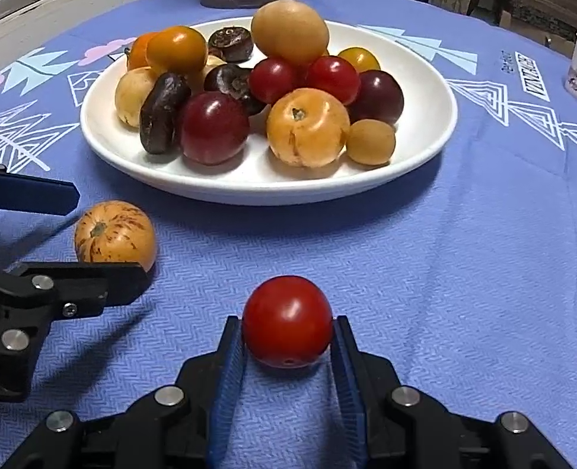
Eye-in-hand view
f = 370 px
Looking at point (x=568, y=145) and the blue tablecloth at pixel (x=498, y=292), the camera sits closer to the blue tablecloth at pixel (x=498, y=292).
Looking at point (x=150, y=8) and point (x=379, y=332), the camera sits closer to point (x=379, y=332).
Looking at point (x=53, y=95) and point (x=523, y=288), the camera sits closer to point (x=523, y=288).
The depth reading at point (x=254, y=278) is 0.16 m.
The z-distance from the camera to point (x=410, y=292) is 0.16 m.
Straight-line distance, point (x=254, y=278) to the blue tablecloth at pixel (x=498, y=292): 0.12 m.
